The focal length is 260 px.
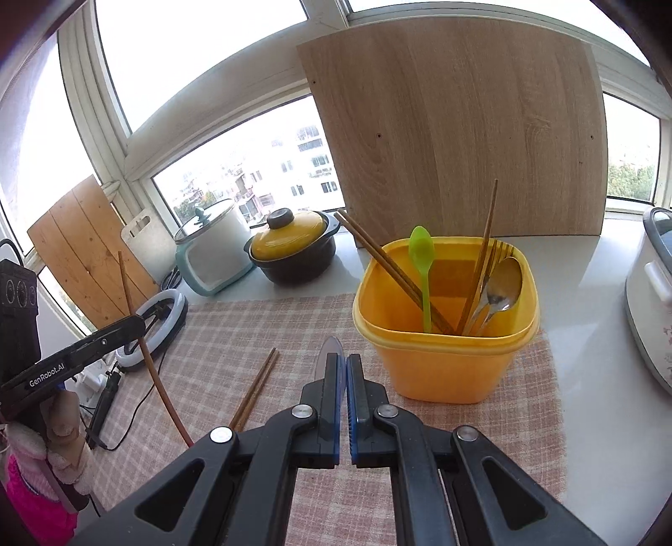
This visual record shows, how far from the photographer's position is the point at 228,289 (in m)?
0.54

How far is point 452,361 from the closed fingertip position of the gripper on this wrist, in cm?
8.6

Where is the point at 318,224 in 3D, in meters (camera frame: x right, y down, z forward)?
(-0.035, -0.119, 0.444)

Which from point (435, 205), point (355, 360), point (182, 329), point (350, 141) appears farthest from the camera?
point (182, 329)

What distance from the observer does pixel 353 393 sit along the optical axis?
0.09m

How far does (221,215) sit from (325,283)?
260mm

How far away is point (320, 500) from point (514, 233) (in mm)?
514

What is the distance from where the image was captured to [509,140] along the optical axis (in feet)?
0.97

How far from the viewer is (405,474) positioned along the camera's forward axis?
0.168ft

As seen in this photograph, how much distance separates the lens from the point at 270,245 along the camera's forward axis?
0.43 metres

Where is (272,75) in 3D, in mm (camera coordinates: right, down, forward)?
(-119, -394, 334)

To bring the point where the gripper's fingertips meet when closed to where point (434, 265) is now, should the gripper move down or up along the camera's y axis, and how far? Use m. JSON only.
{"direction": "up", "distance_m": 0.063}

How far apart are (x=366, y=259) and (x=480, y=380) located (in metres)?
0.32

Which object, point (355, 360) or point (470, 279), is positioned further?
point (470, 279)

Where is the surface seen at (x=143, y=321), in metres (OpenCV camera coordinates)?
(-0.153, 0.023, 0.159)

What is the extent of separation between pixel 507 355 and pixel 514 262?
0.08 m

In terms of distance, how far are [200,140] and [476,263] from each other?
628mm

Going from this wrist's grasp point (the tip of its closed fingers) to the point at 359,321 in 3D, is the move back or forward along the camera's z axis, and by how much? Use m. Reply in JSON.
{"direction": "forward", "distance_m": 0.059}

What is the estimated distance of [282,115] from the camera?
1.487 feet

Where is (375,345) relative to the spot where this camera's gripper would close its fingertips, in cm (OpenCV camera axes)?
(2.8, 0.4, 6.5)

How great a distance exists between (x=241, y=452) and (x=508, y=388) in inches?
11.06

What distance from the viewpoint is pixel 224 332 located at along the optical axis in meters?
0.44

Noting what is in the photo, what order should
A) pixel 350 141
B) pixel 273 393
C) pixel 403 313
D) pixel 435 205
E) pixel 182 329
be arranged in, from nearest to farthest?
pixel 403 313 → pixel 273 393 → pixel 350 141 → pixel 435 205 → pixel 182 329

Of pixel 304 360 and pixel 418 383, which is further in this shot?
pixel 304 360

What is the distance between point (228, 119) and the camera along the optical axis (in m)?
0.42

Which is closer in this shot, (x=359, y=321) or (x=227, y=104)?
(x=359, y=321)

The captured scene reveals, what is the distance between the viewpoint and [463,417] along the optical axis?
0.23 m
